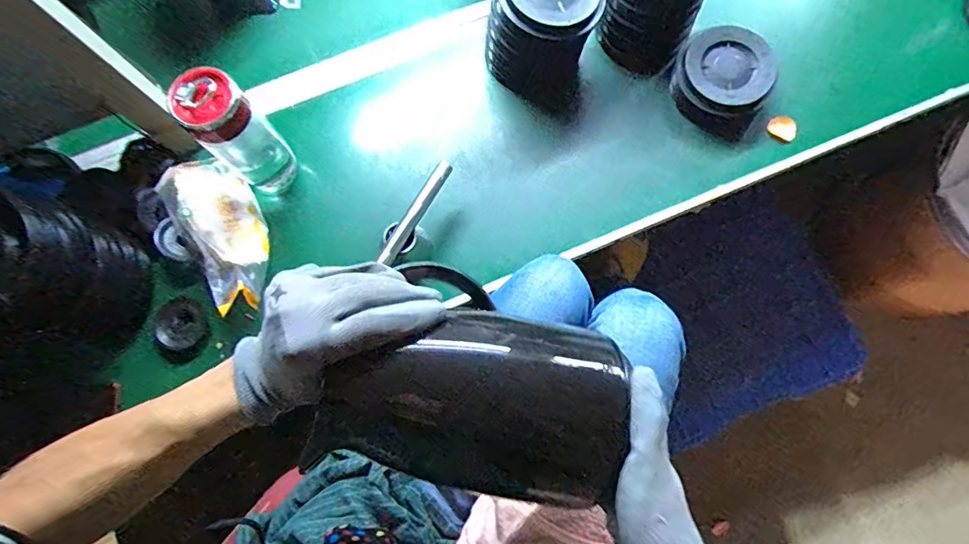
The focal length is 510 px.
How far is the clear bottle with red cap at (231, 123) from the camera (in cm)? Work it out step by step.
Endpoints: (181, 73), (284, 191)
True size ≈ 17.0 cm
Size in pixels = sqrt((284 - 181)^2 + (191 - 73)^2) = 157 px
Distance = focal length * true size / size in pixels = 510 * 17.0 / 157 = 55.2 cm
